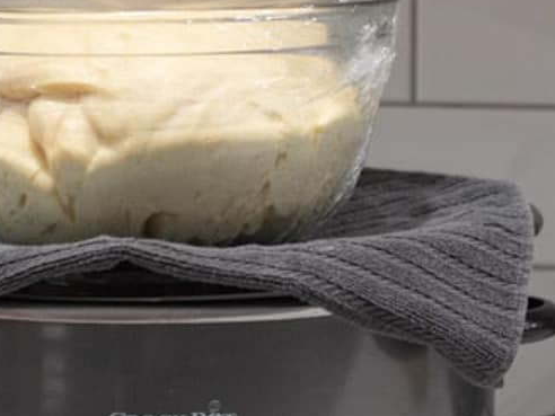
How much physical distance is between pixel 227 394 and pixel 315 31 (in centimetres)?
19

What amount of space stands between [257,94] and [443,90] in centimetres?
36

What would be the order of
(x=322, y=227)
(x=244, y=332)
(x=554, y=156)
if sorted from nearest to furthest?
(x=244, y=332), (x=322, y=227), (x=554, y=156)

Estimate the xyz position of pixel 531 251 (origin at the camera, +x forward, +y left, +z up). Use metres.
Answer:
(0.91, -0.12, -0.02)

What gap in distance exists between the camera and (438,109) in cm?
122

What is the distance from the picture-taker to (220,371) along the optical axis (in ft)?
2.70

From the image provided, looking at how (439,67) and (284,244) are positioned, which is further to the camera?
(439,67)

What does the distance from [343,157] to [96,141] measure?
0.13 m

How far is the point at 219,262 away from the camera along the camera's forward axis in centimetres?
81

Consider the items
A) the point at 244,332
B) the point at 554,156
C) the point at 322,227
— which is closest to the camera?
the point at 244,332

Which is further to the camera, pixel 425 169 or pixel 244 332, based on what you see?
pixel 425 169

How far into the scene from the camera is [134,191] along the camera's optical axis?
867 mm

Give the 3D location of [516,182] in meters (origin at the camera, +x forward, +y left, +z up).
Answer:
(1.22, -0.15, 0.02)

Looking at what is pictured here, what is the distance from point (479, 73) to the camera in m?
1.21

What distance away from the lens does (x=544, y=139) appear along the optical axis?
121 cm

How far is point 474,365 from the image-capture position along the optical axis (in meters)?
0.85

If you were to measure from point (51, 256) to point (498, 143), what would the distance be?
0.47 meters

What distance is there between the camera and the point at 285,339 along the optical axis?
83 cm

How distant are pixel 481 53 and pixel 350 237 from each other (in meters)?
0.32

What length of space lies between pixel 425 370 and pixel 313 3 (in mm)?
181

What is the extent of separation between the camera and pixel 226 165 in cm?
87

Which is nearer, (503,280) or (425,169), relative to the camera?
(503,280)

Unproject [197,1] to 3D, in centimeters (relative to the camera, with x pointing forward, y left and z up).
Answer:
(99, 4, 11)
